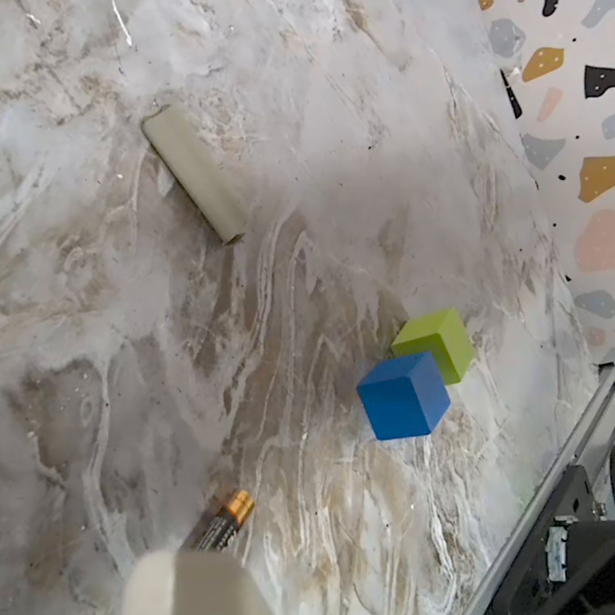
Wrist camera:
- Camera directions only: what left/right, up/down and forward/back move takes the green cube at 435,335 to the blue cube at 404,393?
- 0.02 m to the left, 0.03 m down and 0.03 m back
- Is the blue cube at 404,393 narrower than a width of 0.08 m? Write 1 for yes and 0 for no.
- 1
